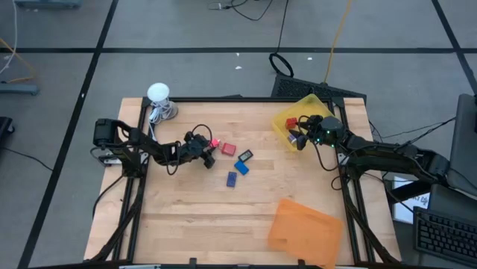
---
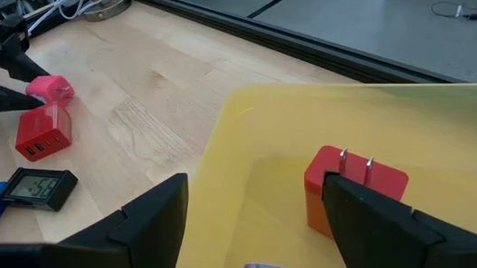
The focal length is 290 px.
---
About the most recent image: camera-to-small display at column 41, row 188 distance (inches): 10
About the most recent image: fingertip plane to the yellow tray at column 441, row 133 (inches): 3
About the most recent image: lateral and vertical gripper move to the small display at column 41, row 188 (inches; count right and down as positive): [-7, 3]
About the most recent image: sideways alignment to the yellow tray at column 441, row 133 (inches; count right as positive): 5
